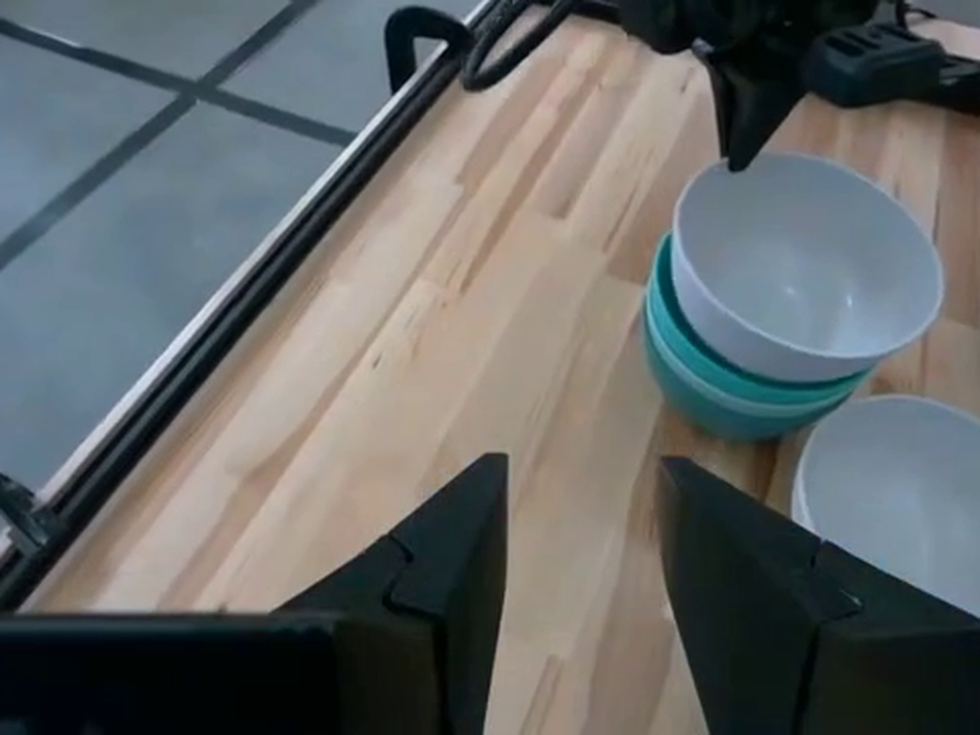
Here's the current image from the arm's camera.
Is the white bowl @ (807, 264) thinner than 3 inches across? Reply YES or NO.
NO.
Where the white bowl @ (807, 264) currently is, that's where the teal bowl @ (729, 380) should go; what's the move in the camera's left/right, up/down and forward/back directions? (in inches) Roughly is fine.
2 right, then 3 up, then 2 forward
